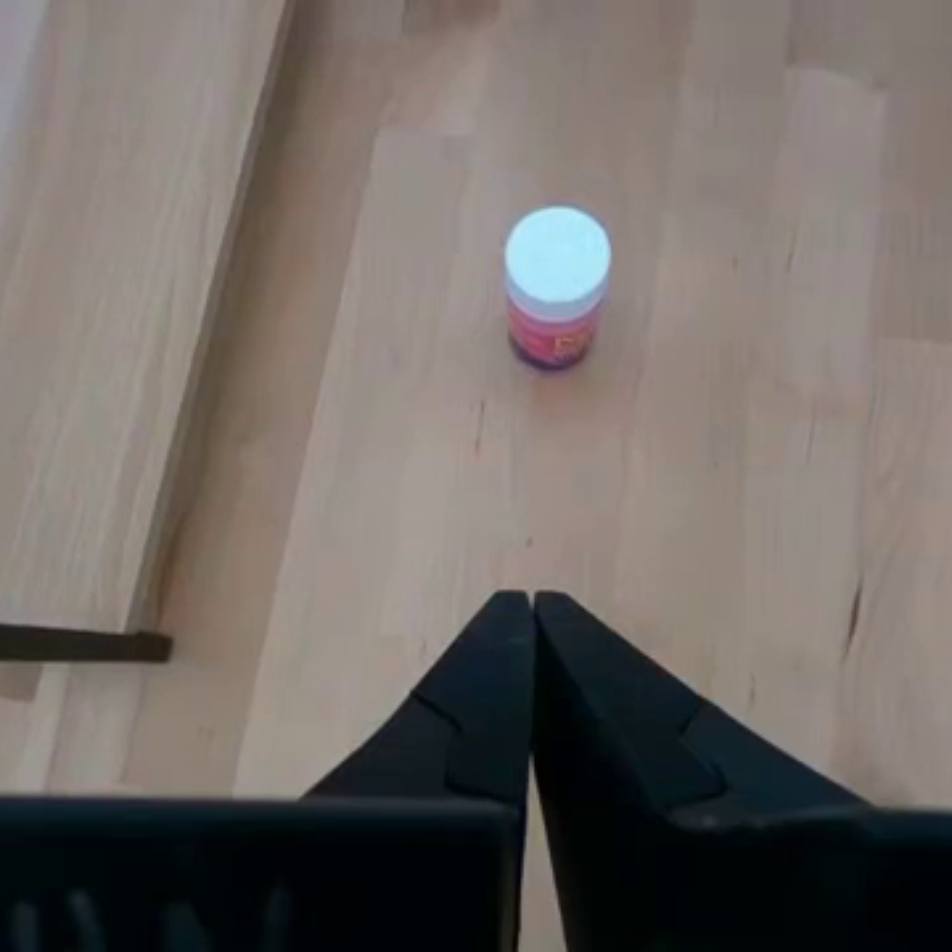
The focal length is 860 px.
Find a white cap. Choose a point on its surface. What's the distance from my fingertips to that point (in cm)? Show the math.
Where the fingertips would meet: at (530, 634), depth ~ 11.0 cm
White cap: at (559, 239), depth ~ 31.7 cm
Forward = object depth - fingertip depth = 31.7 - 11.0 = 20.7 cm
Right of the fingertips ~ 3.0 cm
Down from the fingertips ~ -11.0 cm
Total distance = sqrt(forward**2 + right**2 + down**2) = sqrt(20.7**2 + 3.0**2 + (-11.0)**2) = 23.6 cm
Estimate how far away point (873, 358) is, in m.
0.373
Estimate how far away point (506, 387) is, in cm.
38.5
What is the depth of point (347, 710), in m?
0.358
